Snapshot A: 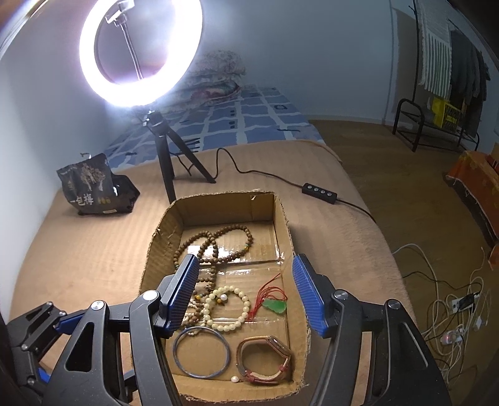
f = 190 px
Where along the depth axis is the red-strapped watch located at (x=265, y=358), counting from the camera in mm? 165
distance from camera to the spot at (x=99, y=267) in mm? 275
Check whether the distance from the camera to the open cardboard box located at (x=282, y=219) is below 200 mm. no
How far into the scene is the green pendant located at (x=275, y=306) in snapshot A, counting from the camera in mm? 212
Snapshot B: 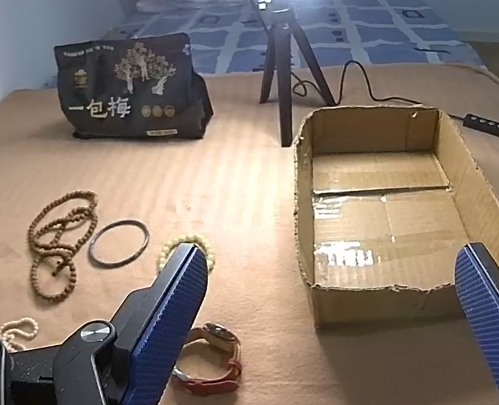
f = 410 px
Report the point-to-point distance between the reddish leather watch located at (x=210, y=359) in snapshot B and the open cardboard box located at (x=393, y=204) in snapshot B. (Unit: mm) 243
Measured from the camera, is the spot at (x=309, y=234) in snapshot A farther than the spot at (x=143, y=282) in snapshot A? yes
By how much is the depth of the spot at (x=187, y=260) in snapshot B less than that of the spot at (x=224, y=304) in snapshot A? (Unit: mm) 113
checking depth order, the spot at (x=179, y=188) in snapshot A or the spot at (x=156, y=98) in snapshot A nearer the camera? spot at (x=156, y=98) in snapshot A
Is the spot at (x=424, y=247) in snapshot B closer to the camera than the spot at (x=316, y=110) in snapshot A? yes
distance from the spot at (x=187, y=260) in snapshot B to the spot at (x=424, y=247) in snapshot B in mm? 312
